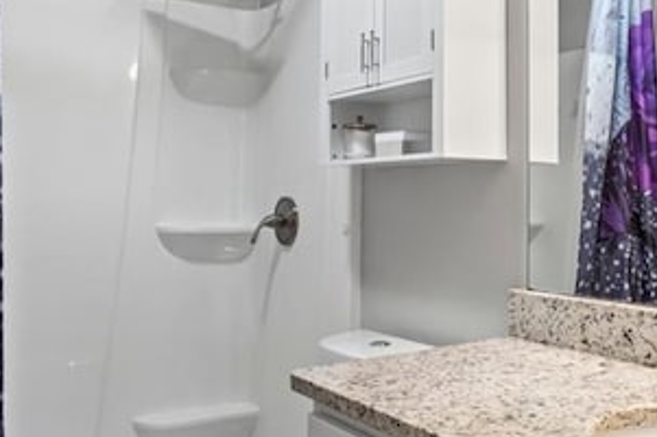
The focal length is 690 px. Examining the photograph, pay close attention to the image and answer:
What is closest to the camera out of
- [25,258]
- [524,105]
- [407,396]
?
[407,396]

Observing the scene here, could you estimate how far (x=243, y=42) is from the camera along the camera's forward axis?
2708mm

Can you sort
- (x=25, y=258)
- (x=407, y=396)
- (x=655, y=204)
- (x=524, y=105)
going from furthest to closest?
(x=25, y=258)
(x=524, y=105)
(x=655, y=204)
(x=407, y=396)

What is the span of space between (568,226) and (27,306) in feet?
5.73

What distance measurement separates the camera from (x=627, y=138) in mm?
1315

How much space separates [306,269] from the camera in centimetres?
231

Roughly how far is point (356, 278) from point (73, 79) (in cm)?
117

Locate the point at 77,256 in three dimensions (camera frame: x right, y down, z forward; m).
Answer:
(-0.81, 0.13, 2.45)

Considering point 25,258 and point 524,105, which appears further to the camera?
point 25,258

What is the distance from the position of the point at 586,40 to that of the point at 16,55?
1798mm

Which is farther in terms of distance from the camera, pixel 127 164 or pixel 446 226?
pixel 127 164

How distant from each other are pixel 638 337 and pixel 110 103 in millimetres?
1932

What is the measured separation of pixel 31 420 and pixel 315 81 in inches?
55.1

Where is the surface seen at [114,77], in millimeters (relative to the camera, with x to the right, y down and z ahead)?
(-712, -482, 2503)

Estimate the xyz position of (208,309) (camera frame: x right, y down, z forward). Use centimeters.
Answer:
(-43, 33, 265)

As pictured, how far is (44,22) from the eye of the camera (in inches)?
94.1

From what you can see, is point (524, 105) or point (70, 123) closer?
point (524, 105)

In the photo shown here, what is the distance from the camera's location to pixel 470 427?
0.89m

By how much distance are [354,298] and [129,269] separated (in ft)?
2.90

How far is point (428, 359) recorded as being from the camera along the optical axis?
1297mm

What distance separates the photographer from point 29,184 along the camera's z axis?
238 cm

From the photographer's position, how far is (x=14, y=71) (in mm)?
2358

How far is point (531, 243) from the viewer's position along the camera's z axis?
1.49m
